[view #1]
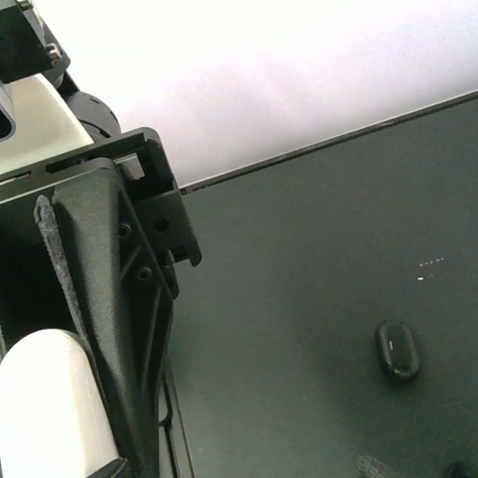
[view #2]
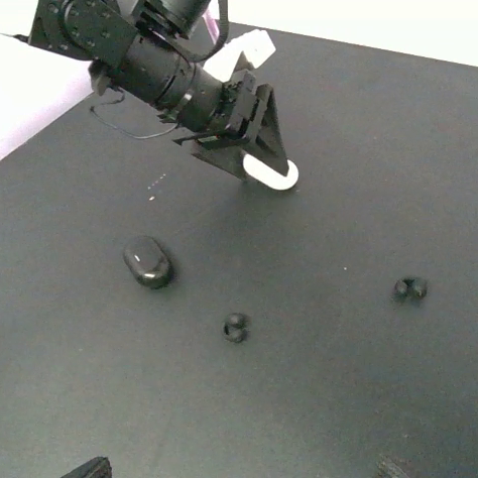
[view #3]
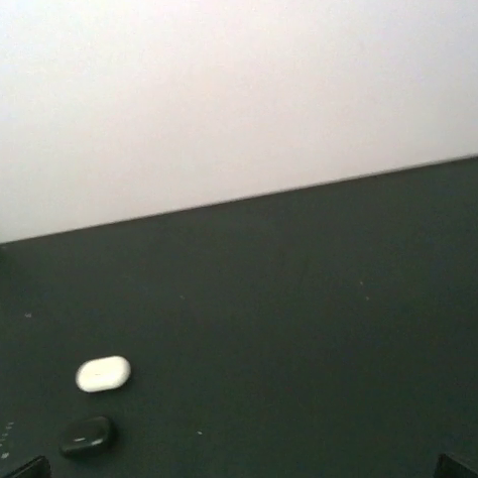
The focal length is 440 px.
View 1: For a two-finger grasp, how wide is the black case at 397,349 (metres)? 0.038 meters
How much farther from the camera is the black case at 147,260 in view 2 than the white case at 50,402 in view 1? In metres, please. 0.333 meters
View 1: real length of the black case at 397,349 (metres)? 0.063 meters
